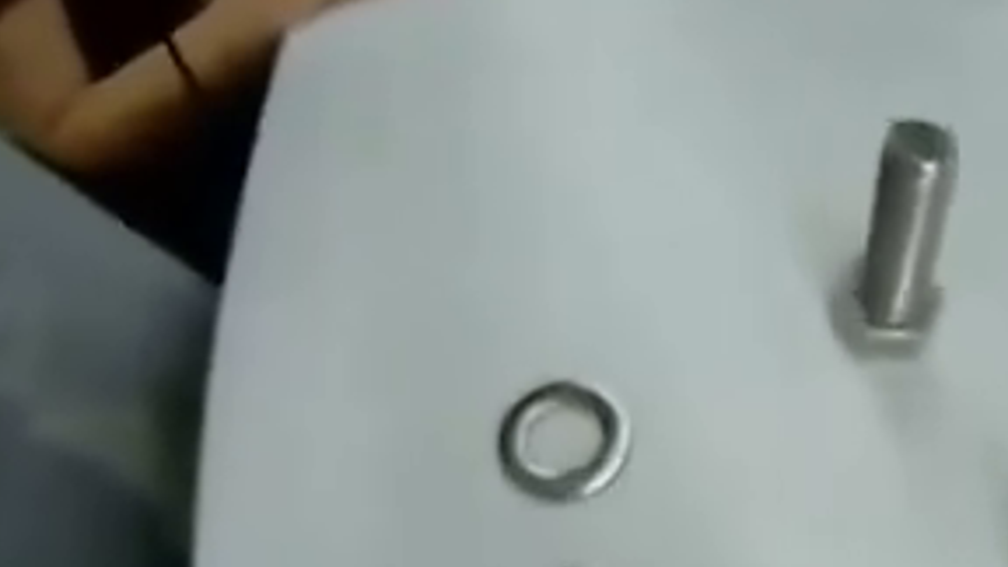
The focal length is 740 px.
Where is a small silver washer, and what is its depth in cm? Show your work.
Position in the image: (586, 477)
Opposite edges: (498, 441), (628, 441)
Size in pixels = 628 - 498 = 130 px
Real size ≈ 3.6 cm
Distance = focal length · real size / size in pixels = 740 · 3.6 / 130 = 20.5 cm
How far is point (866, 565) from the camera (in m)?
0.168
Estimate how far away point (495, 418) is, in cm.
21.0
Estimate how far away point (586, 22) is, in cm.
33.8
